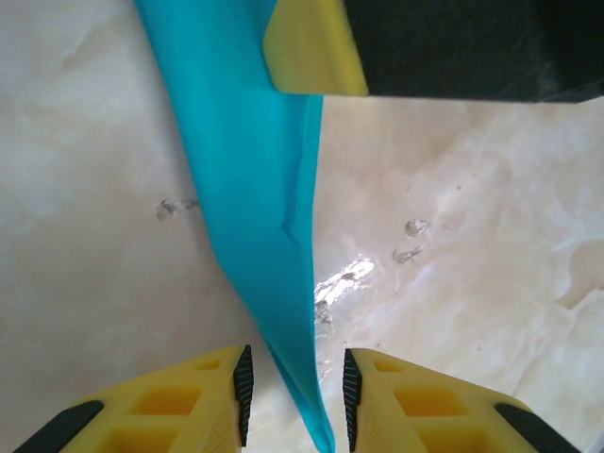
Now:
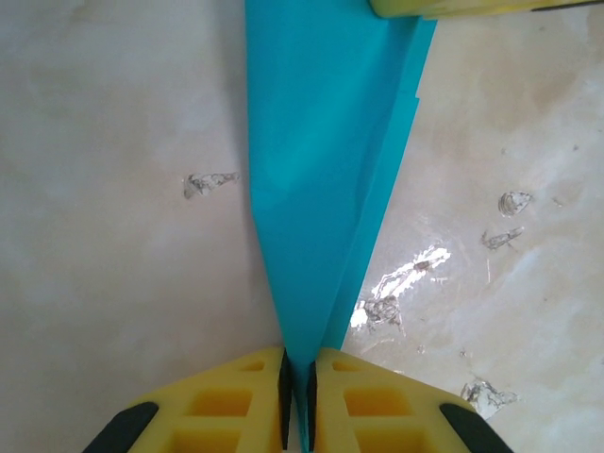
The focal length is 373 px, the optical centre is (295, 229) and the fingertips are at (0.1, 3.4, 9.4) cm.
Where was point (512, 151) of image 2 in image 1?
[415, 188]
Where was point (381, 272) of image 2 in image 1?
[316, 281]
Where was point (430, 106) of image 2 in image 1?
[355, 151]
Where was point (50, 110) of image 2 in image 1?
[40, 140]
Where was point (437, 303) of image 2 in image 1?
[359, 306]
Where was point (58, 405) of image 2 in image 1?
[32, 402]
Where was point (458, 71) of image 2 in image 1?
[375, 126]
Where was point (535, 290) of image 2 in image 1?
[431, 295]
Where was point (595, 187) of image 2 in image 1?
[472, 217]
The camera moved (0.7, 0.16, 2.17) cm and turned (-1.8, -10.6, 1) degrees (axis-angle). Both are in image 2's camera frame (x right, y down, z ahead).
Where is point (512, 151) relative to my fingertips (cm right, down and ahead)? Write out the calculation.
In image 1: (415, 188)
Lens distortion: small
Without the rotation = (415, 188) rotated by (1.8, 10.6, -1) degrees = (497, 169)
Disparity in y = 169 - 151 = 18 px
Pixels from centre = 169 - 229 = -60 px
Depth = (focal length * move down - pixels from centre * move ahead) / disparity = (373 * 0.16 - (-60) * 2.17) / 18 = (59.68 - (-130.2)) / 18 = 189.88 / 18 = 10.5 cm
Right of the camera: about 6.2 cm
Down from the camera: about -2.3 cm
Offset = (right, down, depth) - fingertips = (6.2, -2.3, 10.5) - (0.1, 3.4, 9.4) = (6.1, -5.7, 1.1) cm
If I closed now, would that point be between the fingertips? no
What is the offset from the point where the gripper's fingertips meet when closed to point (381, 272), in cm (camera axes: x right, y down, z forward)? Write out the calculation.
In image 1: (316, 281)
Lens distortion: small
Without the rotation = (316, 281) rotated by (1.8, 10.6, -1) degrees = (387, 269)
Disparity in x = 387 - 381 = 6 px, too small to triangulate
Depth: about 9.6 cm
Right of the camera = (x - centre x) * depth / focal length = (381 - 295) * 9.6 / 373 = 2.2 cm
Down from the camera = (y - centre y) * depth / focal length = (272 - 229) * 9.6 / 373 = 1.1 cm
Offset = (right, down, depth) - fingertips = (2.2, 1.1, 9.6) - (0.1, 3.4, 9.4) = (2.1, -2.3, 0.2) cm
If I closed now, would that point be between the fingertips? no
